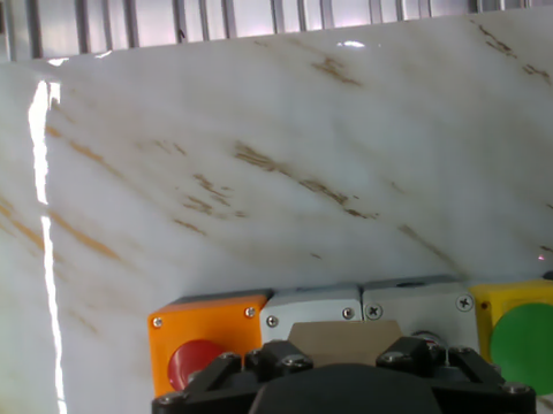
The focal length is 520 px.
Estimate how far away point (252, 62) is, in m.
0.423
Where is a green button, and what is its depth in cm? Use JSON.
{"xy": [536, 337], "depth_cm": 33.7}
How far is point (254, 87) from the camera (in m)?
0.423
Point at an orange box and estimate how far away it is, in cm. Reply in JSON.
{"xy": [216, 317], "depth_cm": 36.1}
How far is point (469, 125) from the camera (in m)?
0.423
